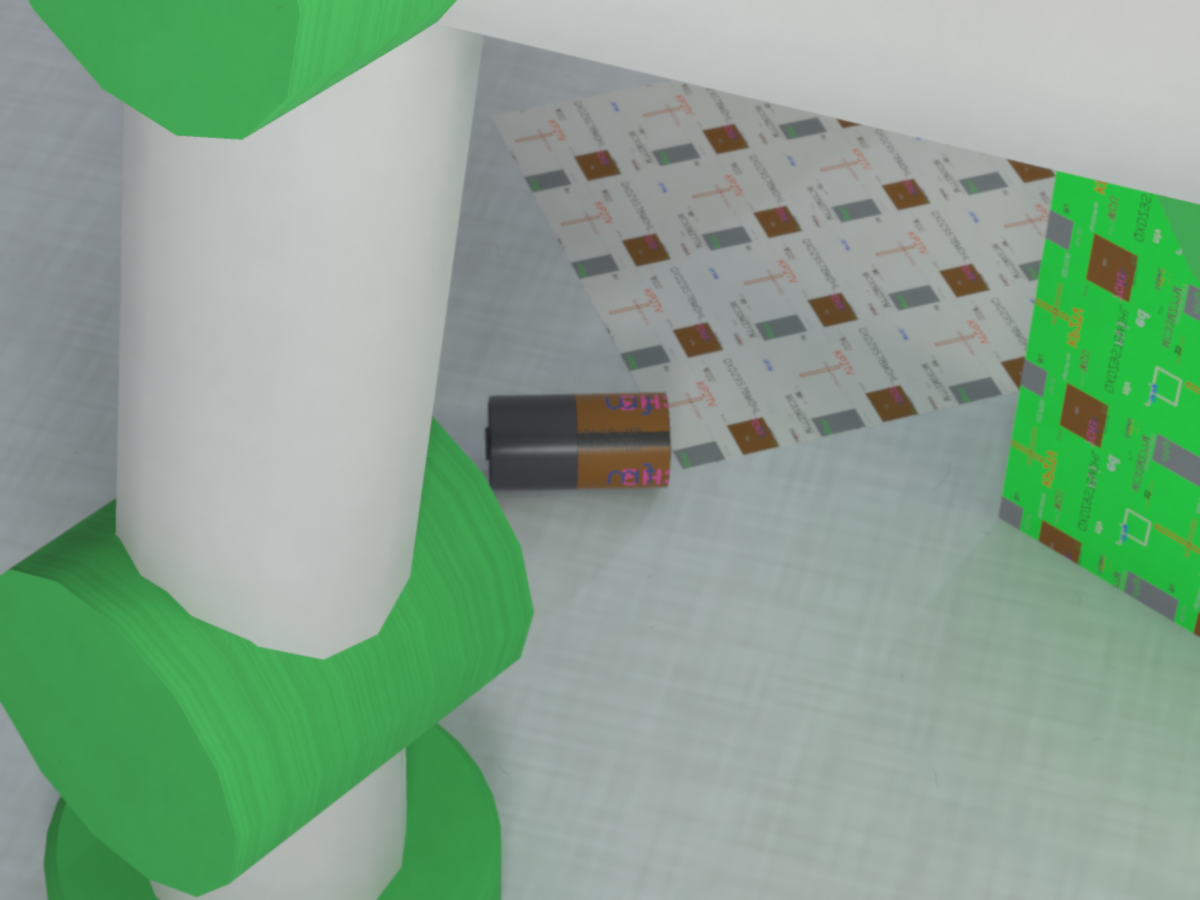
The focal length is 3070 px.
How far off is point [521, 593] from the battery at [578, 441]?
20.3 centimetres
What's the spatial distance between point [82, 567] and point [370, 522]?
7.9 centimetres
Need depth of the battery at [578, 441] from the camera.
103.3 centimetres
